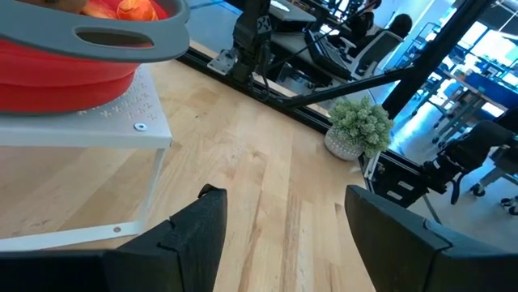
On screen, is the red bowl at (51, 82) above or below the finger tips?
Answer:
The red bowl at (51, 82) appears above the finger tips in the picture.
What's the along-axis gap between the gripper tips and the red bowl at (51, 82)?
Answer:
Around 0.045 m forward.
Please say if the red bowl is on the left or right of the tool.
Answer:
Left for the red bowl.
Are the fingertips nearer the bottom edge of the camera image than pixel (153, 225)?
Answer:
No.
